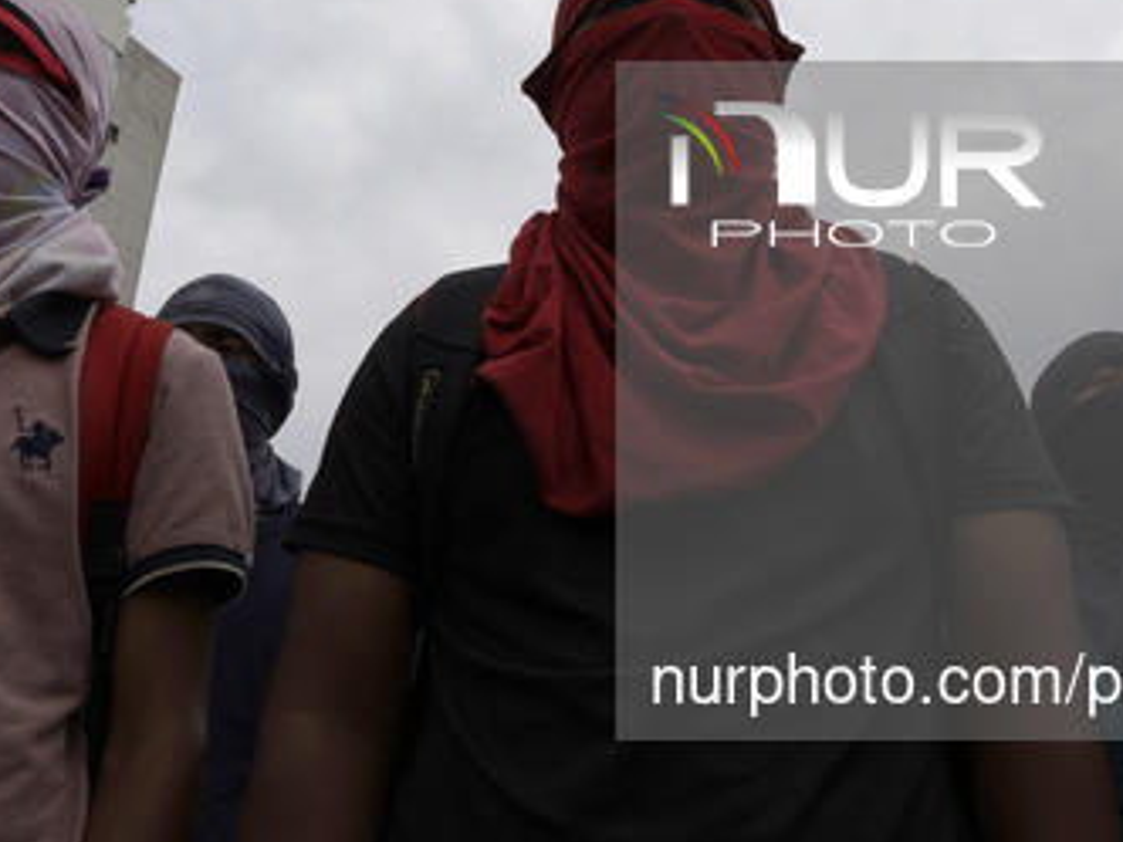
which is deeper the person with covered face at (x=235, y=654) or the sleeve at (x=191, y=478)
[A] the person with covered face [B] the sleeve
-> A
